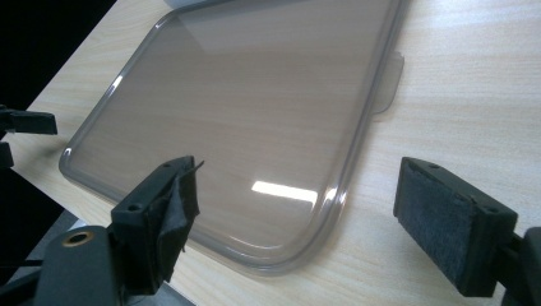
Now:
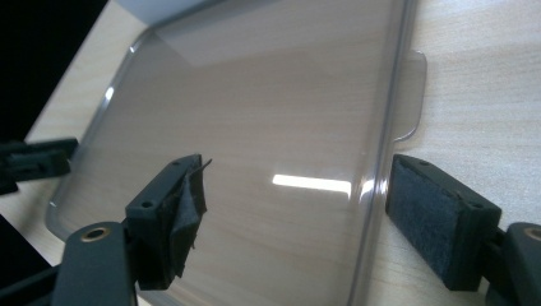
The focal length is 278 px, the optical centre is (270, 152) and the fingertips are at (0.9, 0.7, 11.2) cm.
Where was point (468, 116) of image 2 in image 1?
[434, 102]
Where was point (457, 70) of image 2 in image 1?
[429, 68]
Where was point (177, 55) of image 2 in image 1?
[194, 41]
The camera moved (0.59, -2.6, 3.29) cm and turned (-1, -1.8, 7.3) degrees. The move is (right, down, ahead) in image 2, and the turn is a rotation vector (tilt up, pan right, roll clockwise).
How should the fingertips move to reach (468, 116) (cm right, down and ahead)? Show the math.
Same point in image 1: (434, 102)
Lens distortion: small
Corrected for the turn = (434, 102) rotated by (1, 1.8, -7.3) degrees = (438, 74)
Disparity in y = 74 − 116 = -42 px
Pixels from centre = 74 − 152 = -78 px
Depth = (focal length × move down − pixels from centre × move ahead) / disparity = (278 × (-2.6) − (-78) × 3.29) / (-42) = (-722.8 − (-256.62)) / (-42) = -466.18 / (-42) = 11.1 cm
Right of the camera = (x − centre x) × depth / focal length = (468 − 270) × 11.1 / 278 = 7.9 cm
Down from the camera = (y − centre y) × depth / focal length = (116 − 152) × 11.1 / 278 = -1.4 cm
Offset = (right, down, depth) − fingertips = (7.9, -1.4, 11.1) − (0.9, 0.7, 11.2) = (7.0, -2.1, -0.1) cm
Would closing now pinch that exact spot? no
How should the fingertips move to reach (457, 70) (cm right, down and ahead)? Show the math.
Same point in image 1: (429, 68)
Lens distortion: small
Corrected for the turn = (429, 68) rotated by (1, 1.8, -7.3) degrees = (429, 40)
Disparity in y = 40 − 70 = -30 px
Pixels from centre = 40 − 152 = -112 px
Depth = (focal length × move down − pixels from centre × move ahead) / disparity = (278 × (-2.6) − (-112) × 3.29) / (-30) = (-722.8 − (-368.48)) / (-30) = -354.32 / (-30) = 11.8 cm
Right of the camera = (x − centre x) × depth / focal length = (457 − 270) × 11.8 / 278 = 7.9 cm
Down from the camera = (y − centre y) × depth / focal length = (70 − 152) × 11.8 / 278 = -3.5 cm
Offset = (right, down, depth) − fingertips = (7.9, -3.5, 11.8) − (0.9, 0.7, 11.2) = (7.0, -4.2, 0.6) cm
Would closing now pinch that exact spot? no
